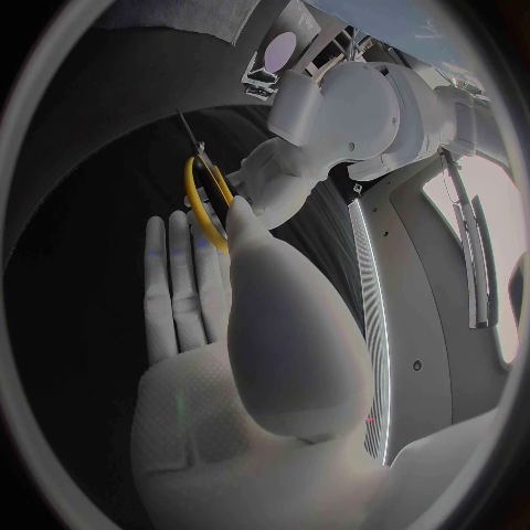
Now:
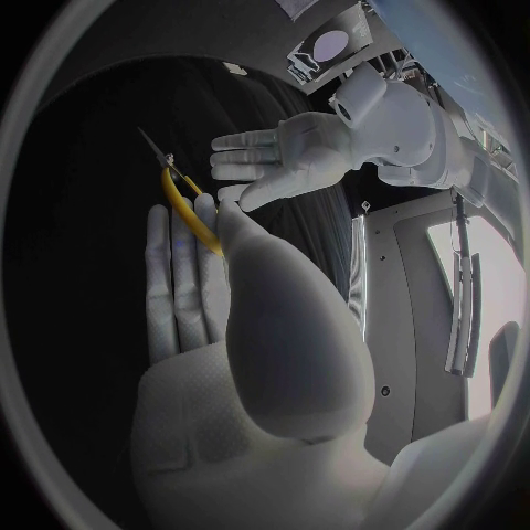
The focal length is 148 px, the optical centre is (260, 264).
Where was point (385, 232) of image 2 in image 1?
[383, 206]
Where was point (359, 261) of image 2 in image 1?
[363, 243]
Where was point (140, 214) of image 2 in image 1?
[139, 276]
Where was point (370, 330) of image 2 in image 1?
[388, 309]
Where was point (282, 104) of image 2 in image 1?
[254, 120]
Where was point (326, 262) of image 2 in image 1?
[329, 256]
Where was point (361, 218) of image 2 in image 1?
[356, 201]
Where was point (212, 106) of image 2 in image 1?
[186, 148]
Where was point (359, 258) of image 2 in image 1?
[363, 241]
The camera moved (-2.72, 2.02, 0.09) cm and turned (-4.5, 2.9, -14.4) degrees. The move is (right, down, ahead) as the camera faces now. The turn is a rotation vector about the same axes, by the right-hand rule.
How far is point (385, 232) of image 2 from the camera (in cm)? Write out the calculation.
Same point in image 1: (383, 206)
Lens distortion: too large to triangulate
Estimated depth ~ 173.1 cm
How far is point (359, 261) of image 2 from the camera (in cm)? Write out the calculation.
Same point in image 1: (363, 243)
Lens distortion: too large to triangulate
Estimated depth ~ 182.7 cm
